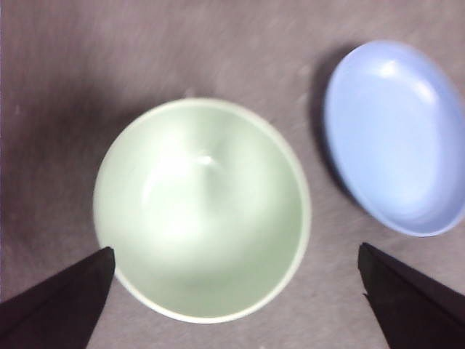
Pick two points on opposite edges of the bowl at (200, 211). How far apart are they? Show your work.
Real span ≈ 13.8 cm
Opposite edges: (201, 98), (201, 323)
Span in pixels = 323 - 98 = 225 px
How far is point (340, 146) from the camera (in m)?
0.306
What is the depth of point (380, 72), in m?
0.354
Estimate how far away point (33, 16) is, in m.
0.235
